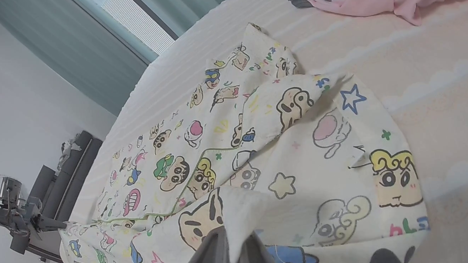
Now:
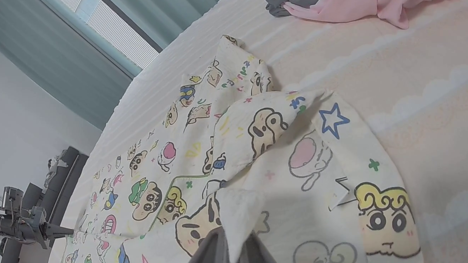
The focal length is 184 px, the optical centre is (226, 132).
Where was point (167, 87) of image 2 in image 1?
[189, 71]
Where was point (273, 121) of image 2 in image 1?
[300, 98]
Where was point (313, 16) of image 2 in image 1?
[335, 9]
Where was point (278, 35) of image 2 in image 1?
[301, 25]
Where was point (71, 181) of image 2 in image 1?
[84, 164]
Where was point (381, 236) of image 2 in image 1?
[392, 191]
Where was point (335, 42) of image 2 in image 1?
[355, 34]
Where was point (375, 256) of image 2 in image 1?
[386, 207]
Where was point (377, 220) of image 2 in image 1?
[388, 178]
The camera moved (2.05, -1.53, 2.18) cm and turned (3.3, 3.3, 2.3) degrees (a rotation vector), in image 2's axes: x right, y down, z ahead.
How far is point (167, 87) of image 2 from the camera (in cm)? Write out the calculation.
Same point in image 1: (189, 71)
Lens distortion: small
Without the rotation = (189, 71) rotated by (-3.3, -3.3, -2.3) degrees = (176, 84)
Shift in x = 176 - 167 = 9 px, too small to triangulate
Estimated depth: about 50.9 cm
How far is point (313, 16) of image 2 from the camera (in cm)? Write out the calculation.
Same point in image 1: (335, 9)
Lens distortion: too large to triangulate
Estimated depth: about 21.5 cm
